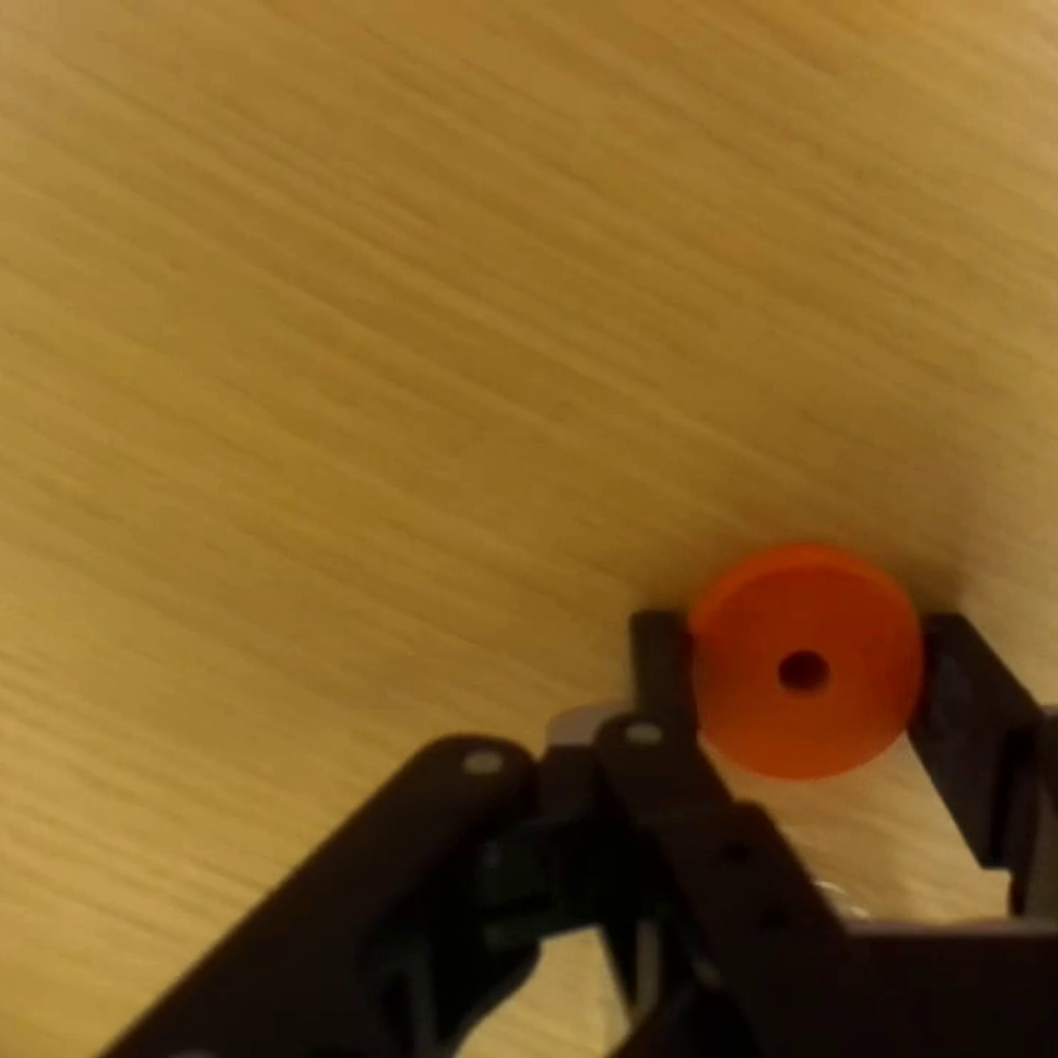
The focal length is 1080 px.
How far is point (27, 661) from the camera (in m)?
0.170
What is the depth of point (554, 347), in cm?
15.4
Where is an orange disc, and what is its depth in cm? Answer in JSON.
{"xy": [801, 619], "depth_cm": 15.8}
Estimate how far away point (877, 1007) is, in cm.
7.6
